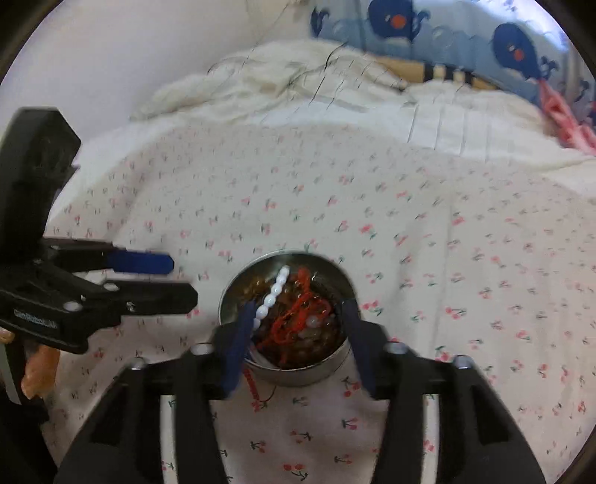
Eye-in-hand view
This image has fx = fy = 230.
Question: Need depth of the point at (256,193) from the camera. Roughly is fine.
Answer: 30 cm

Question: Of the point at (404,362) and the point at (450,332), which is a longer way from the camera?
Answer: The point at (450,332)

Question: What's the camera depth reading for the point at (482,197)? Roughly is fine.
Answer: 22 cm

